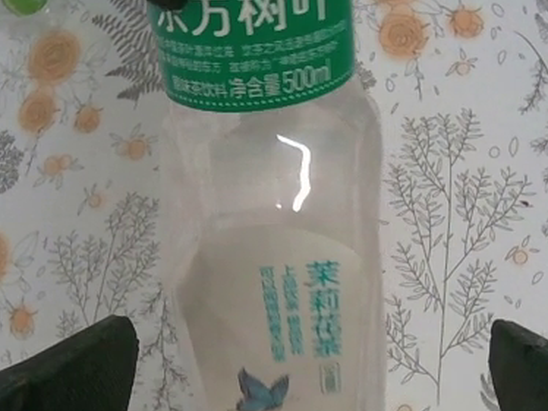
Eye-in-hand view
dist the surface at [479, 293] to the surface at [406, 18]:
0.18 meters.
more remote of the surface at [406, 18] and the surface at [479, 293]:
The surface at [406, 18].
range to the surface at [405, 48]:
0.36 meters.
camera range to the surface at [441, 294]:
0.31 meters.
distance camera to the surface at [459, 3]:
0.36 meters.
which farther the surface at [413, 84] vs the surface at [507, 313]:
The surface at [413, 84].
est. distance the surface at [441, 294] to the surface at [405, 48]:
0.15 meters.
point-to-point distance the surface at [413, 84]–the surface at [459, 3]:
0.06 meters.
